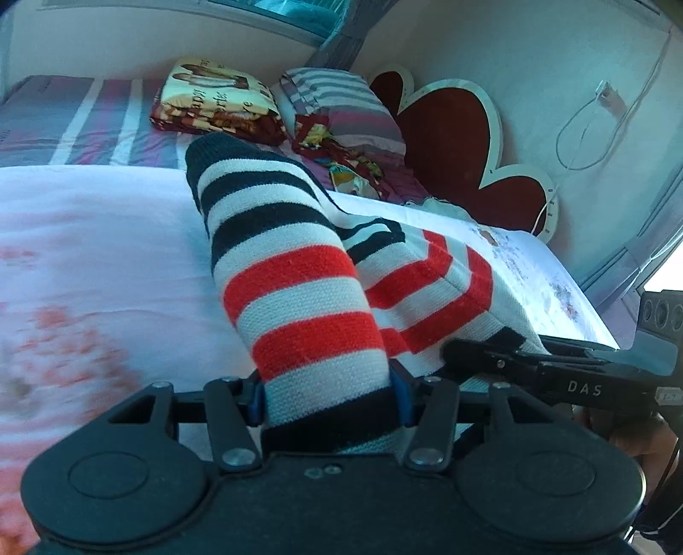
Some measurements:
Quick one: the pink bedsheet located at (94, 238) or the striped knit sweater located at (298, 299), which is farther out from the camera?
the pink bedsheet
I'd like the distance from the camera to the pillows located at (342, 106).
roughly 117.7 cm
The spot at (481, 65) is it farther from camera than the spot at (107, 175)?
yes
